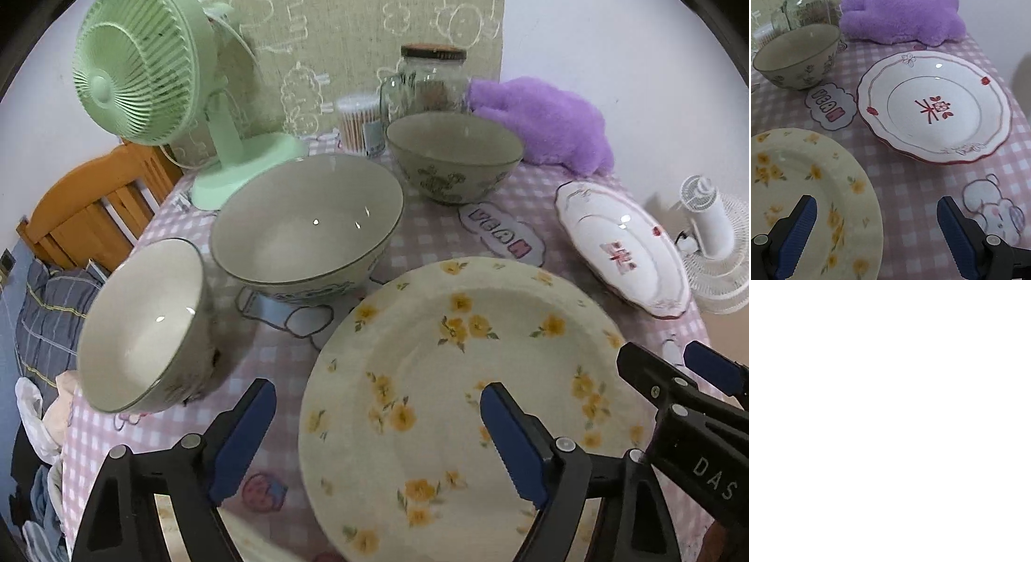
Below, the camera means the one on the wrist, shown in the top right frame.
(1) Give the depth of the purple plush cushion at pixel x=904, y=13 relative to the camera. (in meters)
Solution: 0.286m
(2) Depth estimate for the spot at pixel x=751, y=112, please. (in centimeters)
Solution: 25.1cm
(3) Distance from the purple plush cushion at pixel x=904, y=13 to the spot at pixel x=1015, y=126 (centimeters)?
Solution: 24.1cm
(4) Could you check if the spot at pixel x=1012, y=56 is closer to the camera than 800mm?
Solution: yep
